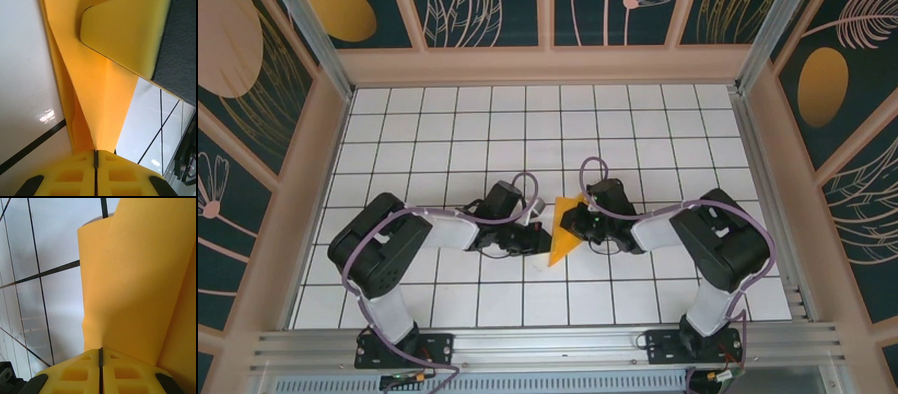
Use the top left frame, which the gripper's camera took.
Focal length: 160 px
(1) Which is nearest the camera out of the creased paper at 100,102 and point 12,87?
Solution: point 12,87
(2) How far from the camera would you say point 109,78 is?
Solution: 10.9 cm
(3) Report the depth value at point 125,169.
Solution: 7.1 cm
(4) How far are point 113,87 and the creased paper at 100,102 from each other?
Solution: 1.7 cm
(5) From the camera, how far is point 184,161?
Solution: 33.7 cm
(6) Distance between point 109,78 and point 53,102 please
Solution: 4.5 cm
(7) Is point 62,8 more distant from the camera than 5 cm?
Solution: yes
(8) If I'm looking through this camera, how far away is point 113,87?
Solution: 11.5 cm
